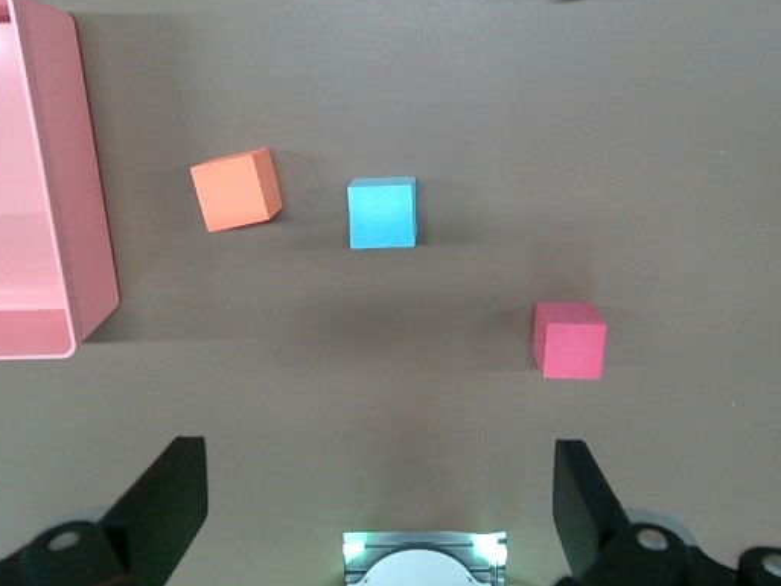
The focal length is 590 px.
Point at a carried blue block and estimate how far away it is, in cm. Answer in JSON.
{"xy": [379, 201], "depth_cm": 54.0}
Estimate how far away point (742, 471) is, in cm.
68.2
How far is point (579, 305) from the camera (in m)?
0.623
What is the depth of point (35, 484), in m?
0.691
